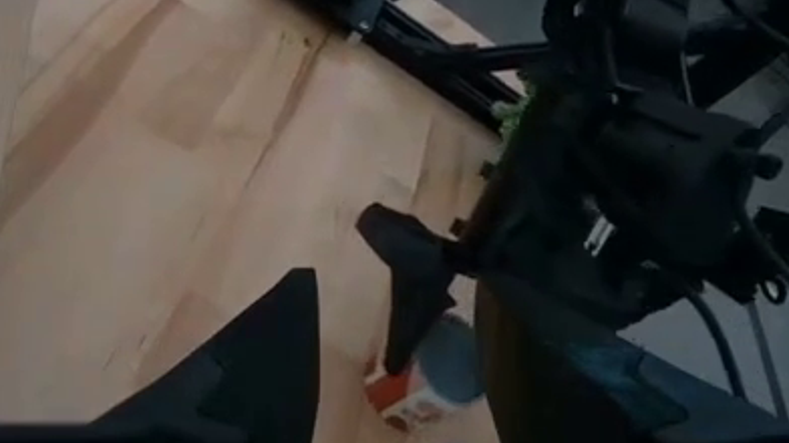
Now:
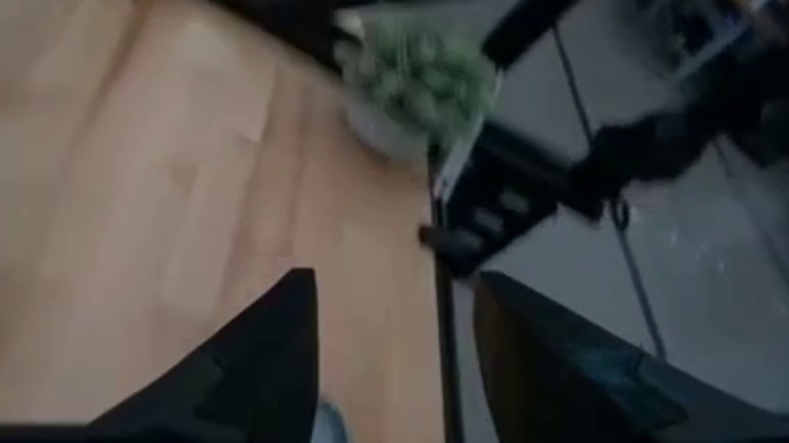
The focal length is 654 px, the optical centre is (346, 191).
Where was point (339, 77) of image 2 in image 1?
[493, 131]
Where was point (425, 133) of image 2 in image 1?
hidden
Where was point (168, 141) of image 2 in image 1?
[331, 184]
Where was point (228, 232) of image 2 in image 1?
[382, 278]
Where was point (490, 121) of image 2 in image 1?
hidden
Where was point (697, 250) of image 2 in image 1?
out of view
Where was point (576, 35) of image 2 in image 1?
hidden
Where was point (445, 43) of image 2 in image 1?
hidden
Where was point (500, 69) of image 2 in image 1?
hidden
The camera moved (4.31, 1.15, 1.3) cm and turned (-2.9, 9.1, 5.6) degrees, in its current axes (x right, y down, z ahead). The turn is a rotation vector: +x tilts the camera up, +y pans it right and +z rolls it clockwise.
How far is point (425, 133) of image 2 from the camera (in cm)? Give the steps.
Match in image 1: hidden, so can't triangulate
Depth by eye ≈ 62.9 cm
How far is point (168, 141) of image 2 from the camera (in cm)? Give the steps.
Match in image 1: (331, 184)
Lens distortion: small
Without the rotation = (331, 184) rotated by (2.9, -9.1, -5.6) degrees = (224, 157)
Disparity in x = 224 - 168 = 56 px
Pixels from centre = 224 - 346 = -122 px
Depth = (focal length × move right - pixels from centre × move ahead) / disparity = (654 × 4.31 - (-122) × 1.3) / 56 = (2818.74 - (-158.6)) / 56 = 2977.34 / 56 = 53.2 cm
